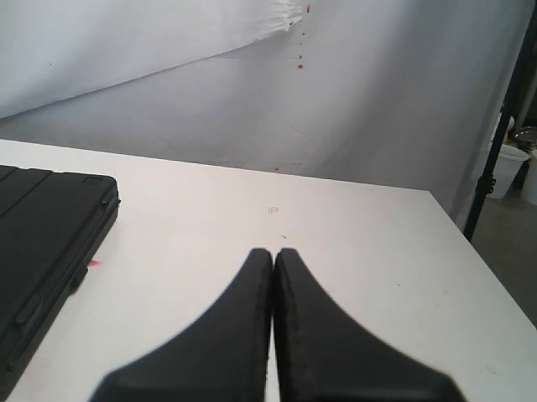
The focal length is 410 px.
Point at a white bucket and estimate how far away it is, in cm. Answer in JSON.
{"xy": [509, 161], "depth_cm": 248.7}
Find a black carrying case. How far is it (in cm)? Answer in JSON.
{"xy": [56, 215], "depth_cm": 41.5}
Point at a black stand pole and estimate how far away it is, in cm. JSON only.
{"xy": [485, 183], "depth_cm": 99.0}
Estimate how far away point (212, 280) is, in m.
0.440
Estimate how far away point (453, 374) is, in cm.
37.1
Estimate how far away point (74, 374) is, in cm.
31.8
